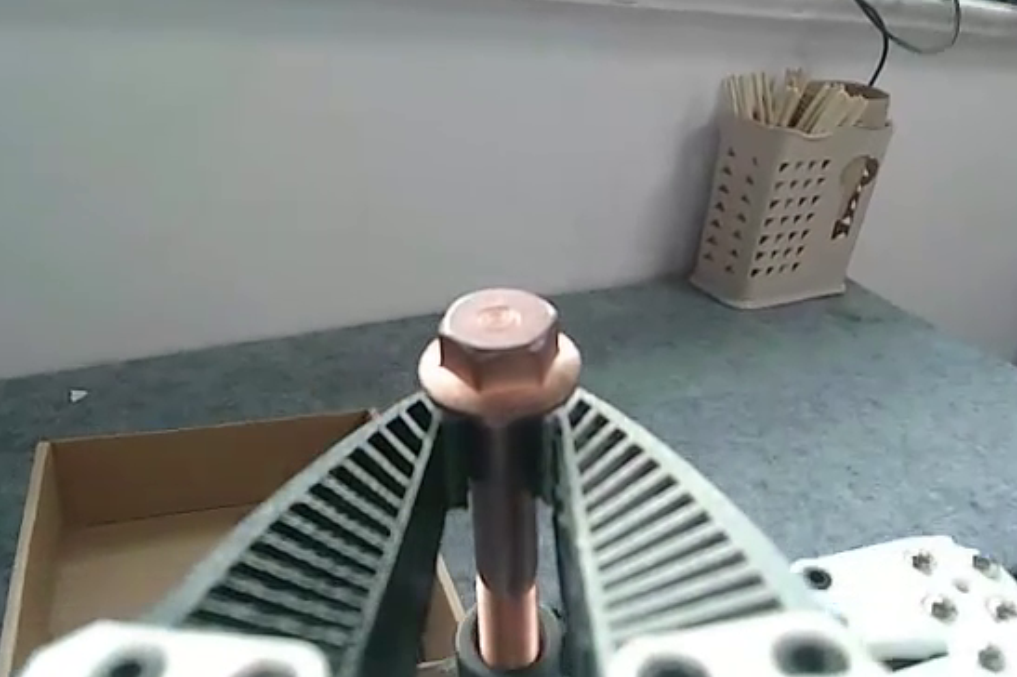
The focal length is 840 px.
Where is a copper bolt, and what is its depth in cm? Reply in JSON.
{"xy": [499, 367], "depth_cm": 11.4}
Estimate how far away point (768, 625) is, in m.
0.079
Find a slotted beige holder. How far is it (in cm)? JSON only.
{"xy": [792, 192], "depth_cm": 64.6}
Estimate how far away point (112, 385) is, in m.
0.492
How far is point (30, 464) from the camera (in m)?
0.425
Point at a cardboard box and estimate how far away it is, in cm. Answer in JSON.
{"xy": [127, 508], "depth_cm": 39.2}
